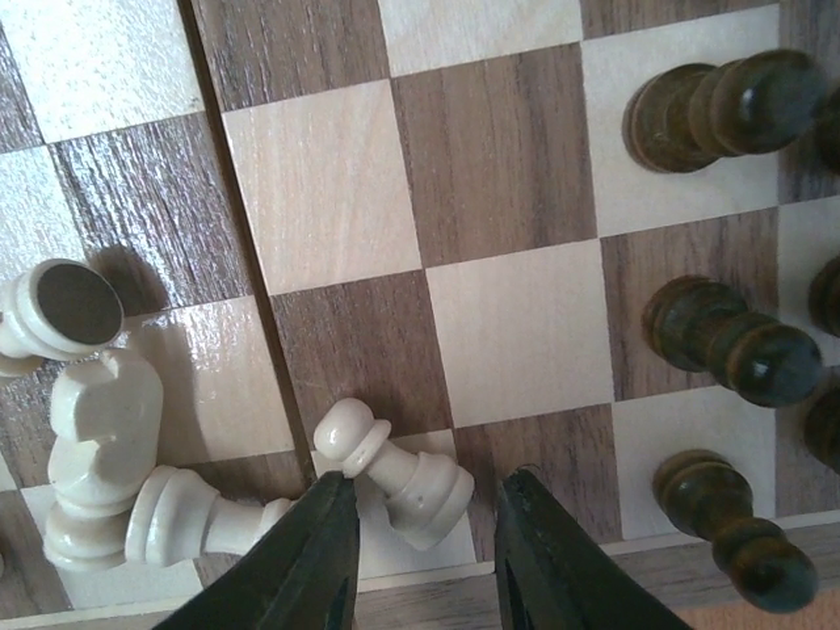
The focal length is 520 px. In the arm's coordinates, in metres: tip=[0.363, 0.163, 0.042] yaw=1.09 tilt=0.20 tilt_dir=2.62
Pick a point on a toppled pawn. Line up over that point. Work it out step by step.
Toppled pawn: at (427, 488)
Spot straight below the gripper: (426, 496)
Offset right in the picture ~ 0.000 m
Offset up in the picture ~ 0.006 m
Picture right, in the arm's axes = (cos(yaw), sin(yaw)) = (cos(1.09), sin(1.09)) = (0.462, 0.887)
Picture up, in the arm's axes = (-sin(yaw), cos(yaw)) = (-0.887, 0.462)
Move = offset right * picture right + offset up * picture up = 0.000 * (0.462, 0.887) + 0.006 * (-0.887, 0.462) = (-0.005, 0.003) m
New position = tip + move = (0.363, 0.163) + (-0.005, 0.003) = (0.358, 0.166) m
Distance to move = sqrt((-0.005)**2 + 0.003**2) = 0.006 m
Lined up already (within 0.02 m)? 0.006 < 0.02, so yes
